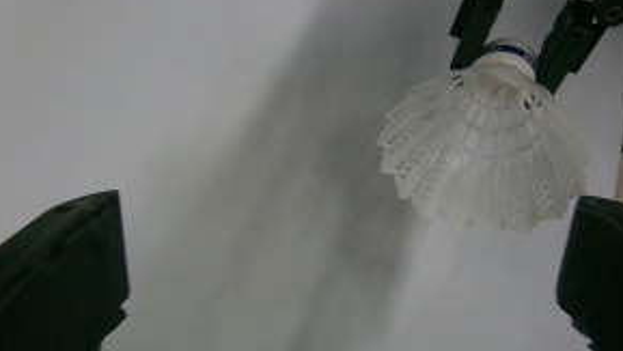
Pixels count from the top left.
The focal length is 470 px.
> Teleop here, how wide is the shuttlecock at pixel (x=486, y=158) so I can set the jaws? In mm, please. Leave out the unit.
58
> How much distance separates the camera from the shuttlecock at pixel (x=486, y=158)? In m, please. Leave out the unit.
0.170
